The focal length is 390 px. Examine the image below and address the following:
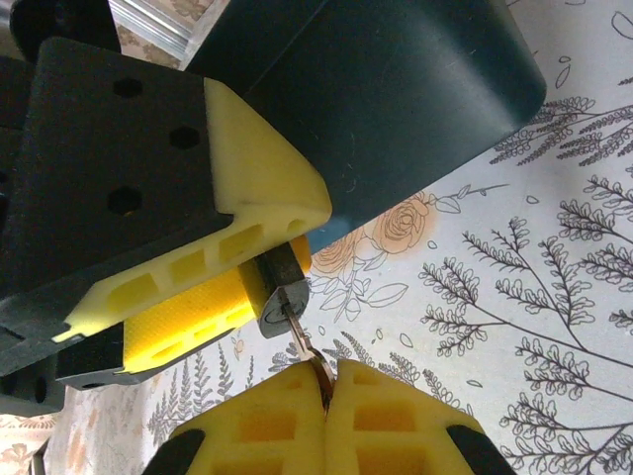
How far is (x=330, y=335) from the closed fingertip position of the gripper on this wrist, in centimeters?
8.0

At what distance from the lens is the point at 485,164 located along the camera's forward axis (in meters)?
0.140

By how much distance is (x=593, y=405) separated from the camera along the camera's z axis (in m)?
0.095

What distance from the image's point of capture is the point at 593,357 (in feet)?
0.321

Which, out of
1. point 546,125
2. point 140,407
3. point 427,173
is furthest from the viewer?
point 140,407

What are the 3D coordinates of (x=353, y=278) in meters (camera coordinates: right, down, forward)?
(0.015, 0.018, 0.173)

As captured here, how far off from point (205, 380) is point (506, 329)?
7.70 inches

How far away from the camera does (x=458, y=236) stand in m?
0.139

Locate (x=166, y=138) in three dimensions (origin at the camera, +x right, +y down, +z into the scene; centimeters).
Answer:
(-3.0, -1.9, 7.5)

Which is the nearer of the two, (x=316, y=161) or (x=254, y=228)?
(x=254, y=228)

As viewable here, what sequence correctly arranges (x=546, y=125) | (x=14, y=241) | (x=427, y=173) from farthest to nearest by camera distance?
1. (x=546, y=125)
2. (x=427, y=173)
3. (x=14, y=241)

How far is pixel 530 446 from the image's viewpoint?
4.02 inches

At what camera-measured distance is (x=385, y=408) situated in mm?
71

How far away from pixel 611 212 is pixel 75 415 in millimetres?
562

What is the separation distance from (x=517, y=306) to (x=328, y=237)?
6.2cm

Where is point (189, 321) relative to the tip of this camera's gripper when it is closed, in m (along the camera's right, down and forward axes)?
(-0.037, -0.012, 0.014)

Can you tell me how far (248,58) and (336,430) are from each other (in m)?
0.080

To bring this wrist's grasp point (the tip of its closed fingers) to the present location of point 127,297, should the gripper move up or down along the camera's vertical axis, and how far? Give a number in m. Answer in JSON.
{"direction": "up", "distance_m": 0.024}

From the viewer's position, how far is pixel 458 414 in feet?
0.217

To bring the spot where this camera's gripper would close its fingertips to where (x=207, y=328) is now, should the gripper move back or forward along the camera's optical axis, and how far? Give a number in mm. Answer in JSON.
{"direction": "forward", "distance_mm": 27}

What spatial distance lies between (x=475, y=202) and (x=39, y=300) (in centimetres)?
12.9

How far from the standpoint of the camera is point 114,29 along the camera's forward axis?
5.56 inches

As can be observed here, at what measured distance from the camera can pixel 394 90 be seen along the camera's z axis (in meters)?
0.090

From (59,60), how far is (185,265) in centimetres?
4.8

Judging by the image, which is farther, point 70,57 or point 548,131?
point 548,131

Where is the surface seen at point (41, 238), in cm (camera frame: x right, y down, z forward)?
(-4.4, 0.0, 6.1)

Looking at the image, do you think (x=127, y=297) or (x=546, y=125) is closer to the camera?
(x=127, y=297)
